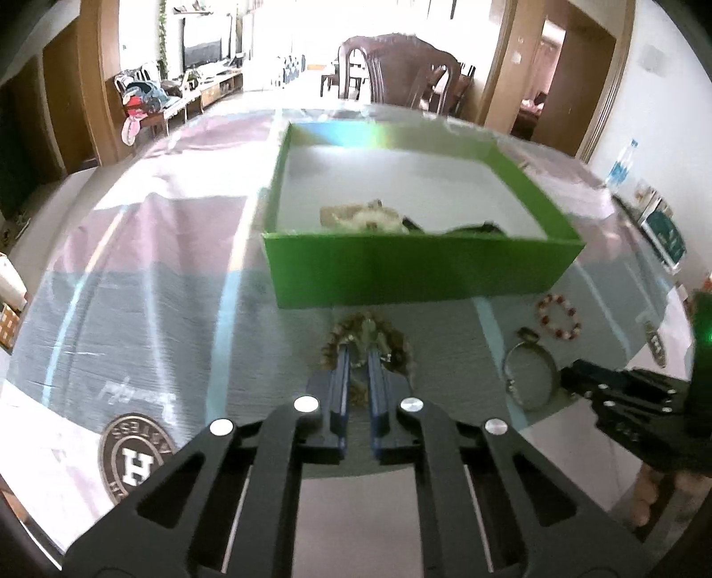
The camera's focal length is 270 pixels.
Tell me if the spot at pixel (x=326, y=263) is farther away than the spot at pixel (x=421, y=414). yes
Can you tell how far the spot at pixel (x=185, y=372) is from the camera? about 0.150 m
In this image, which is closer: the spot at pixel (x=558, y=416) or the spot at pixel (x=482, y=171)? the spot at pixel (x=558, y=416)
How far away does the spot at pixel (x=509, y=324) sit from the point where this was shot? about 0.214 m
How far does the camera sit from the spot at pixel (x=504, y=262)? about 0.190 m
